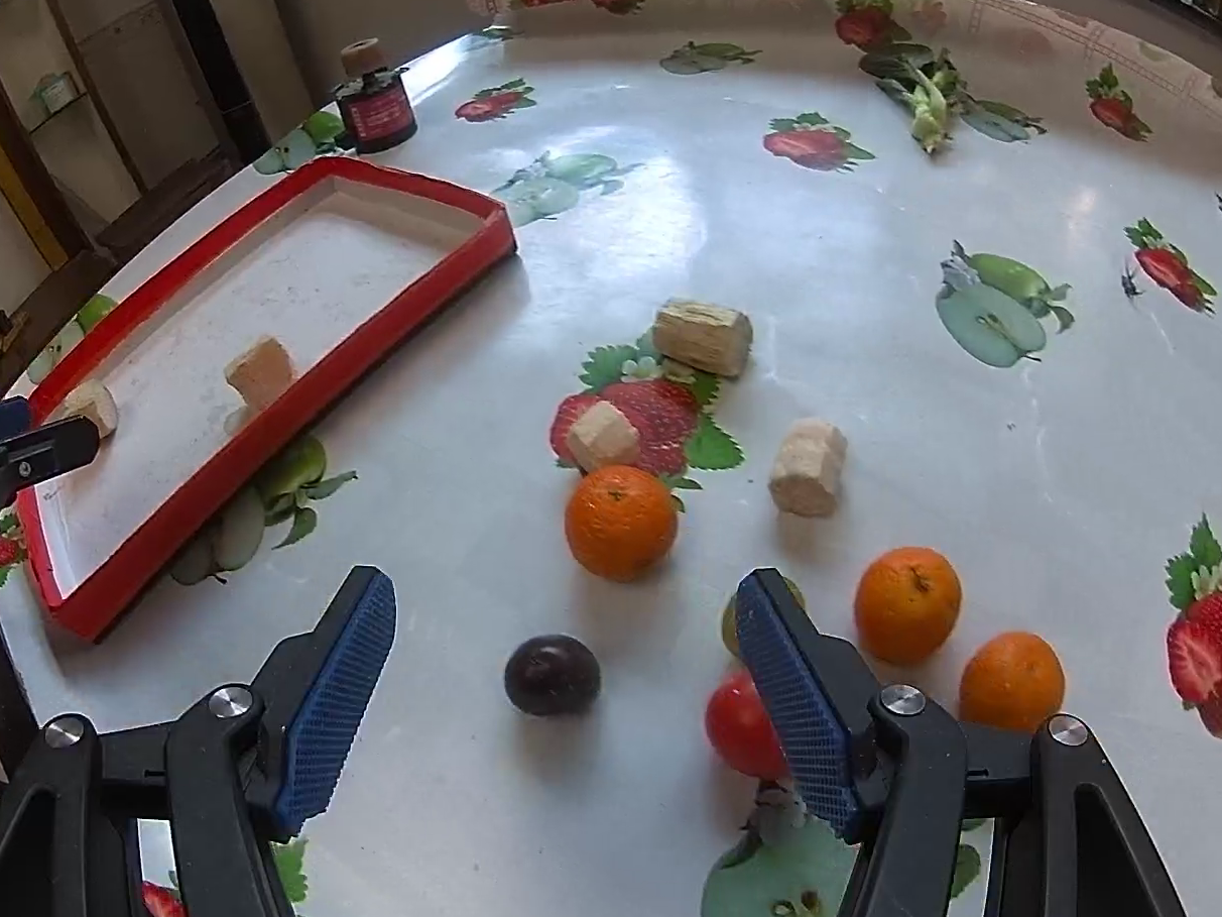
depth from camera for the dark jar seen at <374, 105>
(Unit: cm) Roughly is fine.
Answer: Roughly 43 cm from the viewpoint.
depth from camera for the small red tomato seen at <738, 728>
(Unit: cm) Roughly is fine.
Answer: Roughly 14 cm from the viewpoint.
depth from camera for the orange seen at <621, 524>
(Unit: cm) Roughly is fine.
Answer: Roughly 18 cm from the viewpoint.
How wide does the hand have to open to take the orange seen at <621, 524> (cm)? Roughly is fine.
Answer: I'd say 3 cm.
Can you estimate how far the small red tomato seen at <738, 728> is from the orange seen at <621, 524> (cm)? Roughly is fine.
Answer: It comes to 7 cm.
